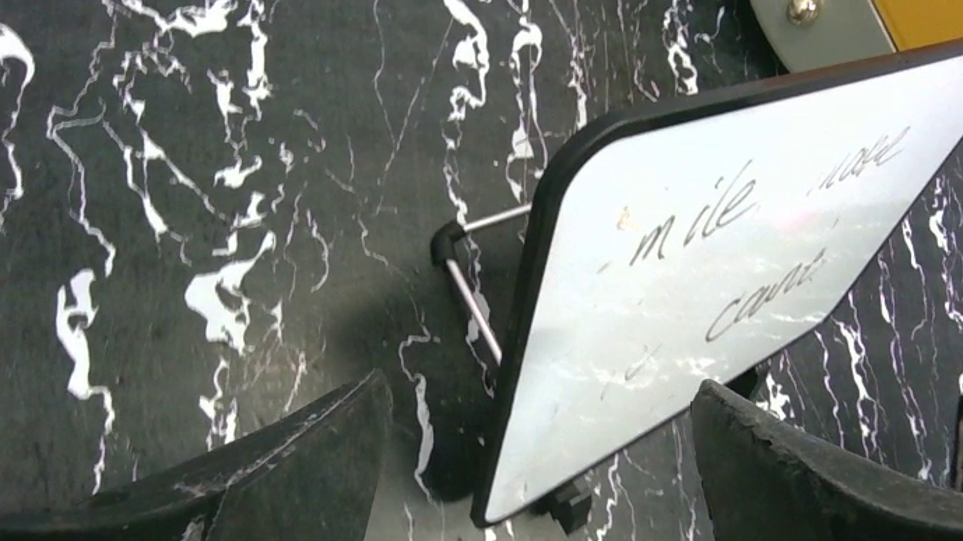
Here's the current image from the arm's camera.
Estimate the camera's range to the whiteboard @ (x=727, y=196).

around 196 millimetres

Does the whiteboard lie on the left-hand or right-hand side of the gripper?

right

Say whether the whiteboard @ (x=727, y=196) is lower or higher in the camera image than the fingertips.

higher

